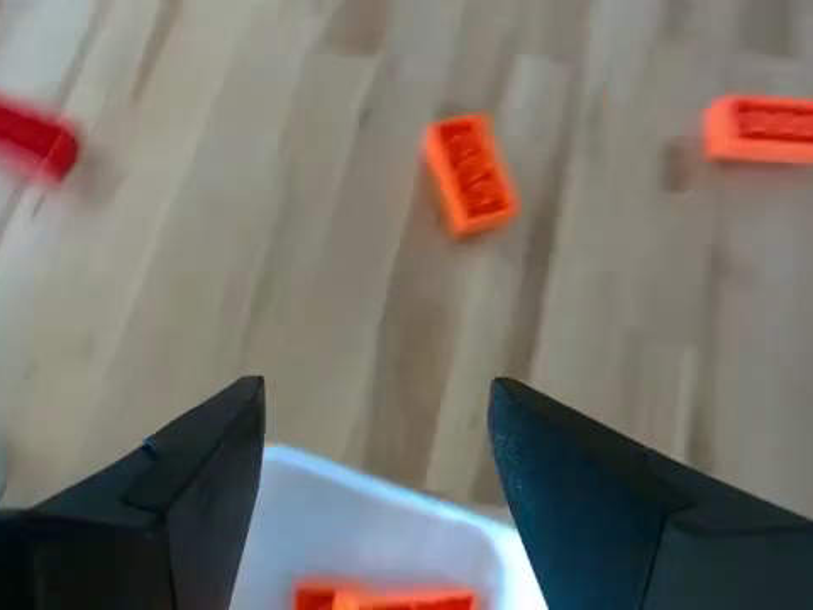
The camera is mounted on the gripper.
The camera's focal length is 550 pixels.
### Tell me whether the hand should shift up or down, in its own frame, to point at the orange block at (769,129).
up

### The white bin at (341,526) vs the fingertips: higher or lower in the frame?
Lower.

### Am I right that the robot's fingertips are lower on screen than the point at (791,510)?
Nope.

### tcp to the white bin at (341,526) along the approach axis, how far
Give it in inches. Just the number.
5.1

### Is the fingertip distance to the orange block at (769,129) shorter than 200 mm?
Nope.

